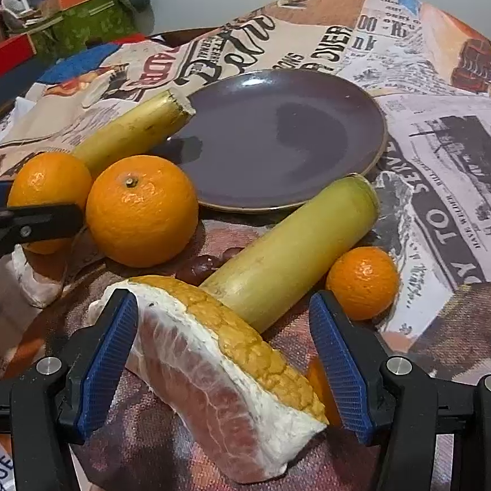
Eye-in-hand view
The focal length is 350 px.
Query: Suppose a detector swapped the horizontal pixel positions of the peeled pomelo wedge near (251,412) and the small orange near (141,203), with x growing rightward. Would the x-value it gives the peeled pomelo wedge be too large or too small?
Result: too small
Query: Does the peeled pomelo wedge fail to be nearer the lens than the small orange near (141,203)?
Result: no
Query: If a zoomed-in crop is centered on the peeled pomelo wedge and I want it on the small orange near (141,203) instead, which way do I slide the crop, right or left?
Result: left
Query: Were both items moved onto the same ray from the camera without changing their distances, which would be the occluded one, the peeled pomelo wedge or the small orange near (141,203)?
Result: the small orange
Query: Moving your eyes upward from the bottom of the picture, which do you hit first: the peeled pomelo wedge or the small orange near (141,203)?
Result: the peeled pomelo wedge
